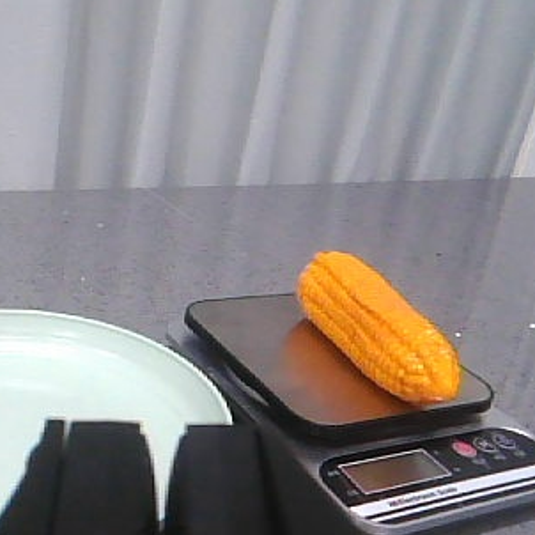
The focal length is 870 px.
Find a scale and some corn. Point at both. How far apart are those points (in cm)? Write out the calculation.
Scale: at (410, 468), depth ≈ 42.3 cm
Corn: at (403, 353), depth ≈ 44.9 cm
Gap in the image plane ≈ 5.4 cm
Depth gap = 44.9 − 42.3 = 2.6 cm
Total distance = √(gap in the image plane² + depth gap²) = √(5.4² + 2.6²) = 6.0 cm
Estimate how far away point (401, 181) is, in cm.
101.7
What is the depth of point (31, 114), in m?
0.761
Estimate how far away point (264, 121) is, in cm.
85.8
